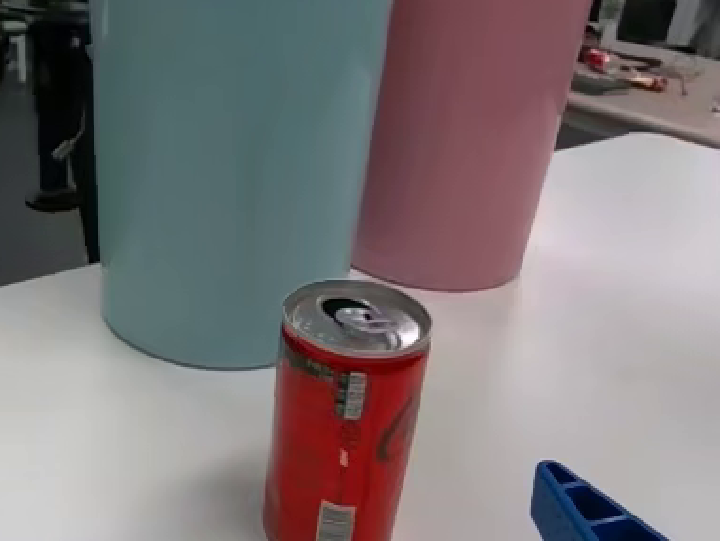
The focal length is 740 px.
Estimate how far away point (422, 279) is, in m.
0.508
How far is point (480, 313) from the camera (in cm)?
48.8
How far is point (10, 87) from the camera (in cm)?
455.5
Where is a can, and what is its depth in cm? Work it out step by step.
Pixel: (350, 379)
Edge pixels: (275, 421), (412, 436)
Apparent span = sqrt((412 - 275)^2 + (436 - 421)^2) = 138 px
Actual span ≈ 4.9 cm
Distance = focal length * actual span / apparent span = 740 * 4.9 / 138 = 26.3 cm
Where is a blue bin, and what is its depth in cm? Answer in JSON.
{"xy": [237, 101], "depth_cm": 33.5}
